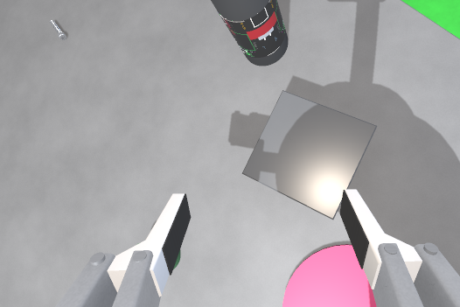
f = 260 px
Question: Across and up/down, how far is the box @ x=309, y=152 from where the TCP is pointing, in mm?
Answer: 30 mm right, then 3 mm up

Question: How do I get my jaws over to point x=310, y=31? Need all three directions. Report lengths in mm.
Answer: 43 mm right, then 71 mm up, then 154 mm forward

Question: Are you pointing at point x=170, y=137 closely enough that the miss is under 50 mm?
Answer: No

Question: The gripper must shift which way to line up with the bottle @ x=245, y=1, left or right?
Answer: Left

Question: how far in front of the tool tip is the bottle @ x=245, y=1, along the approach
Report lengths in mm.
Answer: 88 mm

Question: How far are you from the bolt @ x=59, y=31? Measure from the fingertips. Report lengths in mm.
Answer: 348 mm

Question: In the gripper frame, how far must I translate up or down so I'm aligned with the bottle @ x=245, y=1, in mm?
Answer: 93 mm up

